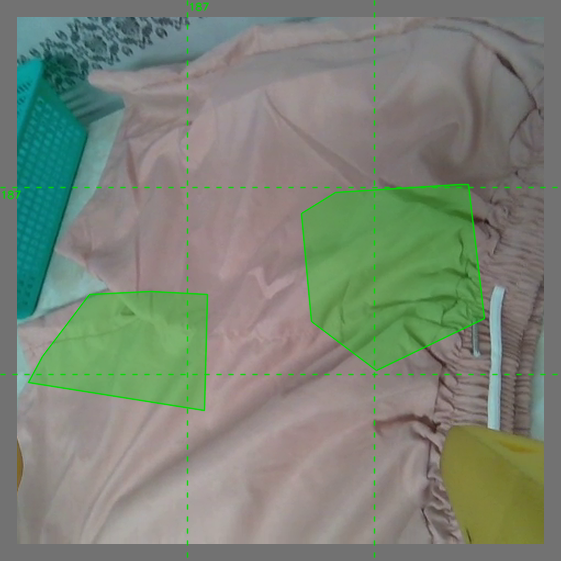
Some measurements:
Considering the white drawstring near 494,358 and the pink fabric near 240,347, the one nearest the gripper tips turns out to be the white drawstring.
